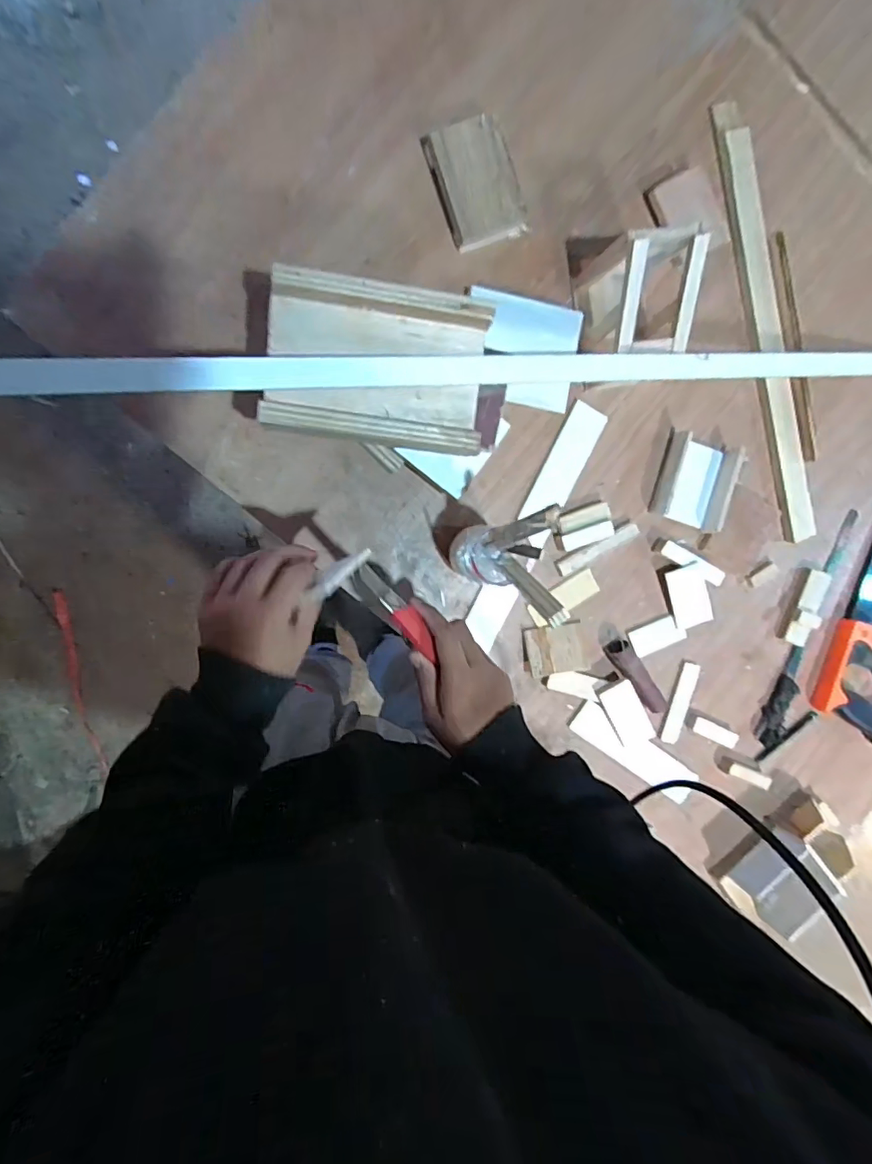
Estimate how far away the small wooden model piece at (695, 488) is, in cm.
61.3
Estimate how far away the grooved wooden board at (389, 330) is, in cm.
46.8
